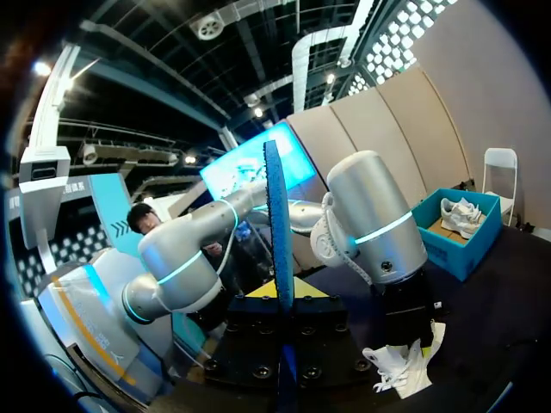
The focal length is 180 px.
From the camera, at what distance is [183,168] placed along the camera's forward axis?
544.9 centimetres

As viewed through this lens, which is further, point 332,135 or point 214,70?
point 214,70

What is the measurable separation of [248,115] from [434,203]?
5.848 meters

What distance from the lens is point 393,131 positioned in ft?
6.448

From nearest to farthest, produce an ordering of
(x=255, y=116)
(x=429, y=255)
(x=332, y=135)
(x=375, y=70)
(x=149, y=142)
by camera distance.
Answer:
(x=429, y=255) < (x=332, y=135) < (x=375, y=70) < (x=149, y=142) < (x=255, y=116)

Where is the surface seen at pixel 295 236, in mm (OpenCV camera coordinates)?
(93, 296, 2166)

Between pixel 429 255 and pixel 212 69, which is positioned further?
pixel 212 69

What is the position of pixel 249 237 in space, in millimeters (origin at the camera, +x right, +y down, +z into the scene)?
(-486, 320, 2228)

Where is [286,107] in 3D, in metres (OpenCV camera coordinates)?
(-0.061, -3.670, 5.684)

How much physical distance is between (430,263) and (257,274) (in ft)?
6.995

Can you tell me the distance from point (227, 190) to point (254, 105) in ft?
15.025

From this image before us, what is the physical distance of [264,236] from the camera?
7.620ft

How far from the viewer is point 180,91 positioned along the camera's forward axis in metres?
3.052

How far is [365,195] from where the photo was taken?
0.214 meters

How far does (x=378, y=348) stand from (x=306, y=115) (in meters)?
2.095

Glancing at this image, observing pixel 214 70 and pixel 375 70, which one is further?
pixel 375 70

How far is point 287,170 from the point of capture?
175.9cm

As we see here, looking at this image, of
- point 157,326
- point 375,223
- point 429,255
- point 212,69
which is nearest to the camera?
point 375,223

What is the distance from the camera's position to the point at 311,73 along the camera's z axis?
444.2 centimetres

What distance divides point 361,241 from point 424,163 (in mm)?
2597

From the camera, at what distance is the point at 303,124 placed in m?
1.831

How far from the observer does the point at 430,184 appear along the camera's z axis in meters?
2.021

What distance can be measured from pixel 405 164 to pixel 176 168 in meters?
6.212
